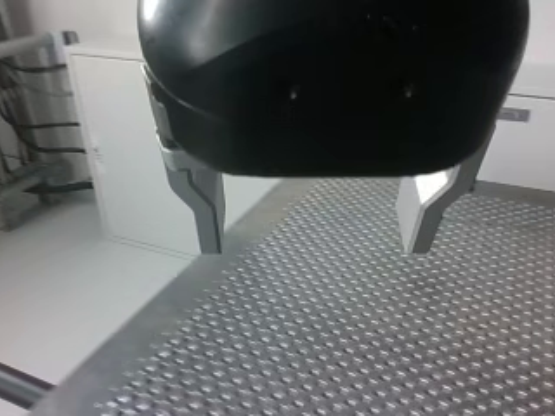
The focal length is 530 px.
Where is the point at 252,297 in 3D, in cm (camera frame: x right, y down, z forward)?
(-2.8, 9.9, 57.8)

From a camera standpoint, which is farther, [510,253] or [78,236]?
[78,236]

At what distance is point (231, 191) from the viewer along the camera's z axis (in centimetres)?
167.4

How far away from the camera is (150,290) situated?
5.775ft

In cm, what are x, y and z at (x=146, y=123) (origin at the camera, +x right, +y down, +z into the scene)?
(-42.1, -27.0, 170.1)

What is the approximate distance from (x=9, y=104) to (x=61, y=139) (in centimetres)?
22.9

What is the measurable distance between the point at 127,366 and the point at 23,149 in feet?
6.330

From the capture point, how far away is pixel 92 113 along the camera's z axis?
1.773 metres

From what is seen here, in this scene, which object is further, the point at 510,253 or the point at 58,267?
the point at 58,267

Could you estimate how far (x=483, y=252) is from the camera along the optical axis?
658 millimetres

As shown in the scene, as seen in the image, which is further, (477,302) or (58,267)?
(58,267)

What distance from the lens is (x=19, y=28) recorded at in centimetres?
205.0

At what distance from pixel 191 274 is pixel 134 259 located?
4.524ft

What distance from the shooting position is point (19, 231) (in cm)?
211.2

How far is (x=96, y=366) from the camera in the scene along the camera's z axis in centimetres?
48.5

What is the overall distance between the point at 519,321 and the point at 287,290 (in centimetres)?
24.2

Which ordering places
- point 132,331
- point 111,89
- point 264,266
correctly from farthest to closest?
1. point 111,89
2. point 264,266
3. point 132,331

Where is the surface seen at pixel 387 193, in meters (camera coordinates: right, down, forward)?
(0.169, -0.022, 0.810)

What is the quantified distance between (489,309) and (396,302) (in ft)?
0.316

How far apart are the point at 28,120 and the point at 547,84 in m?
1.841

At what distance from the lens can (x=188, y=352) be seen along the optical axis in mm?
501

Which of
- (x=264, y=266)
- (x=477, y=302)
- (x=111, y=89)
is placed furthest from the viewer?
(x=111, y=89)

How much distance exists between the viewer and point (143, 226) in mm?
1930
